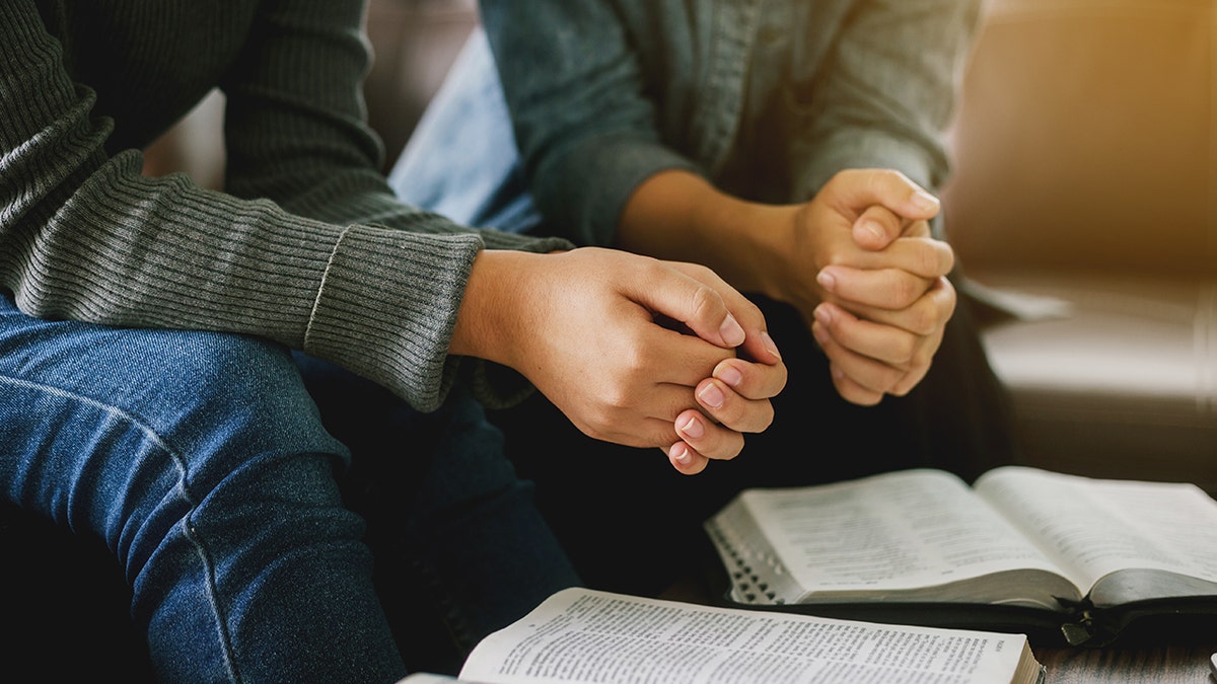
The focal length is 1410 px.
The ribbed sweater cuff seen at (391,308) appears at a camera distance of 68.0 centimetres.
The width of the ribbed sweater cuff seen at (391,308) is 7.4 centimetres.
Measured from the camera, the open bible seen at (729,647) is 64.1 centimetres away.
